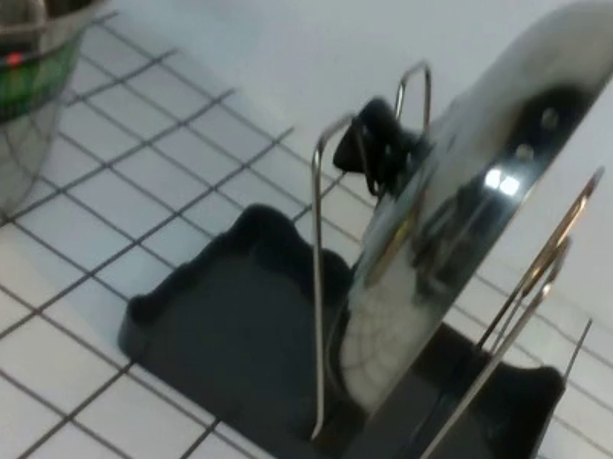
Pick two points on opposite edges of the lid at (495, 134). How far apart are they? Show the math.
Physical span ≈ 18.0 cm
Opposite edges: (332, 368), (589, 1)
Span in the image = √((589 − 332)² + (368 − 1)²) = 448 px
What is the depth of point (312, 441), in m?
0.43
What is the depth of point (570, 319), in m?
0.65
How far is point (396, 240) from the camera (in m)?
0.34
